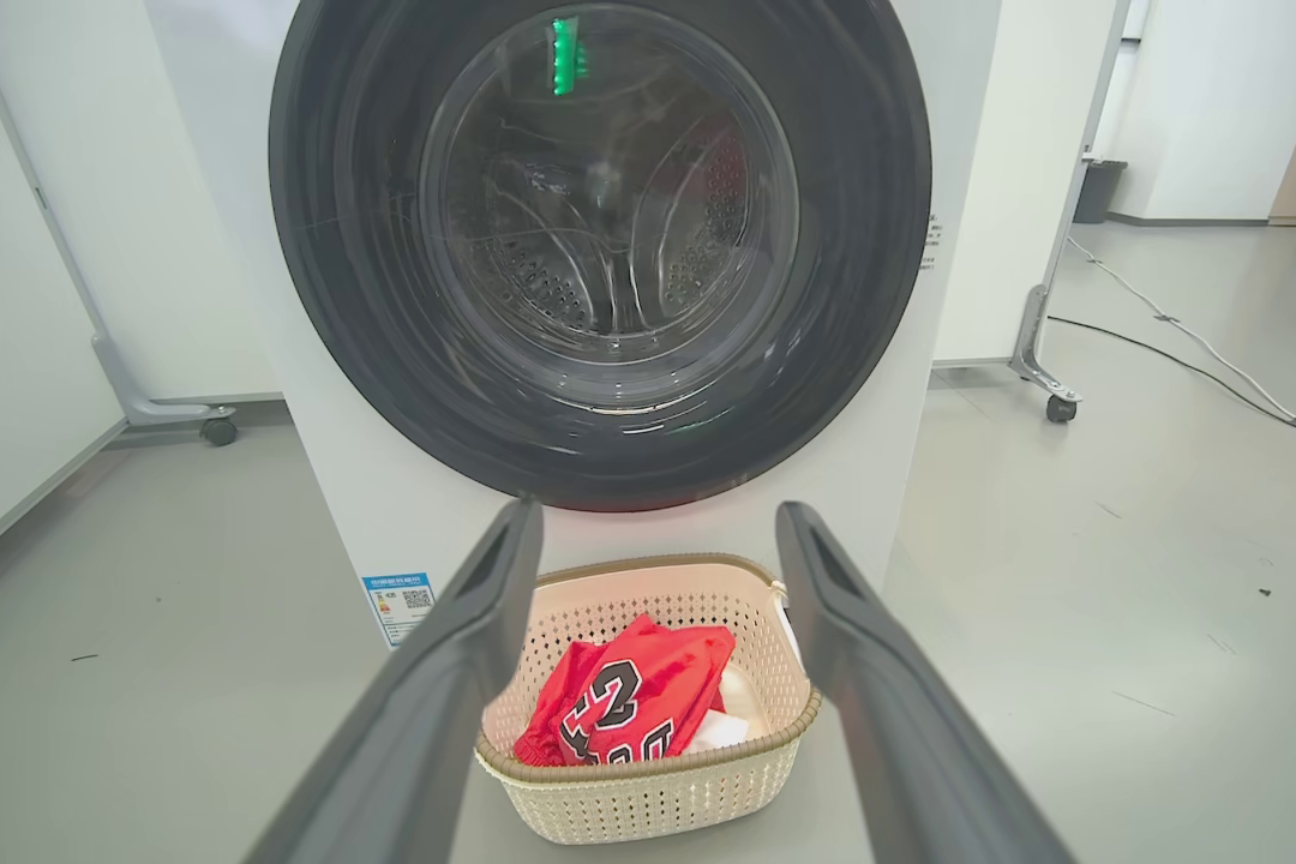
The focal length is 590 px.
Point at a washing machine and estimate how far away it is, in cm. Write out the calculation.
Location: (592, 211)
Edge pixels: (253, 297), (942, 297)
Span in the image = 942 − 253 = 689 px
Real span ≈ 60.1 cm
Distance = focal length × real span ÷ span in the image = 590 × 60.1 ÷ 689 = 51.5 cm
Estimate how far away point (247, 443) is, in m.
1.03
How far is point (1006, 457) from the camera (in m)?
1.09
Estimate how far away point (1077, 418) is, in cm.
124.6
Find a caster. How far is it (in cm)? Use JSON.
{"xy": [1061, 409], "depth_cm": 120.4}
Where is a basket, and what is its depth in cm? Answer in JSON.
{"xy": [661, 796], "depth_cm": 45.2}
